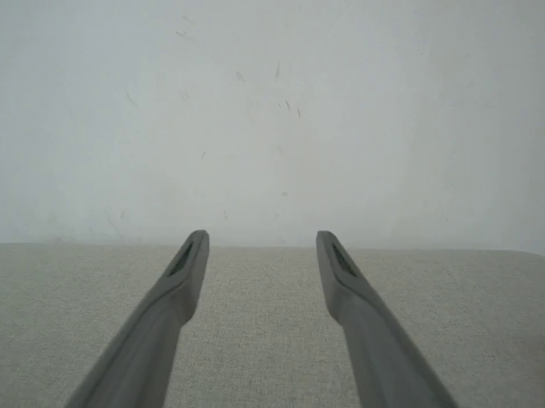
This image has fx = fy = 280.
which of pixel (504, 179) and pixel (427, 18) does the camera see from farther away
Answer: Comparing pixel (504, 179) with pixel (427, 18), the object at greater depth is pixel (504, 179).
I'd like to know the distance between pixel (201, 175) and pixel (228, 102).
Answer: Pixel (228, 102) lies at a distance from pixel (201, 175) of about 14.9 centimetres.
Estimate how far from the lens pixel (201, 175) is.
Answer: Relative to the camera, pixel (201, 175) sits at a depth of 54.1 centimetres.
